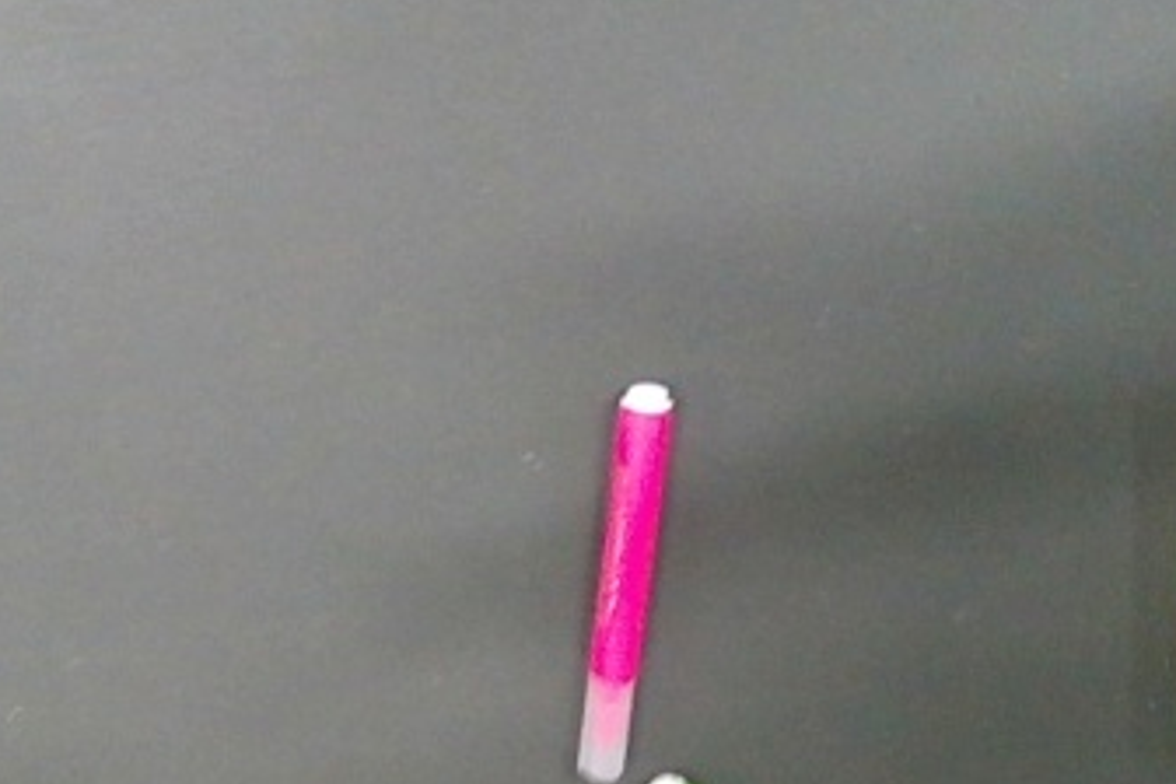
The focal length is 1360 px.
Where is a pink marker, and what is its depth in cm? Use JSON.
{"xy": [642, 418], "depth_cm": 41.1}
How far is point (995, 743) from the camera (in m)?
0.454
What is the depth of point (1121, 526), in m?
0.432
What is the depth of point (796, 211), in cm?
39.9
